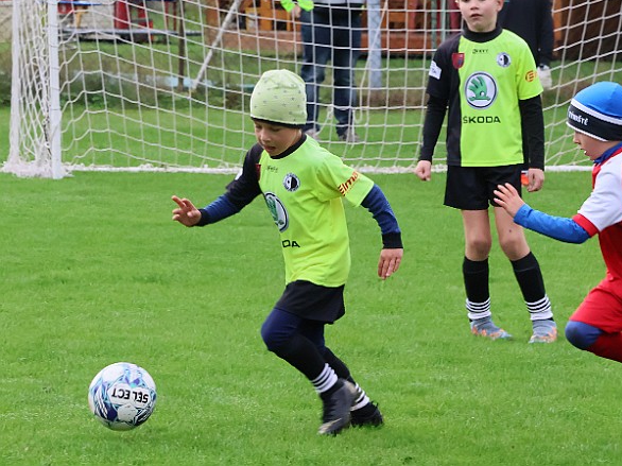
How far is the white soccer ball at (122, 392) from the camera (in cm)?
870.3
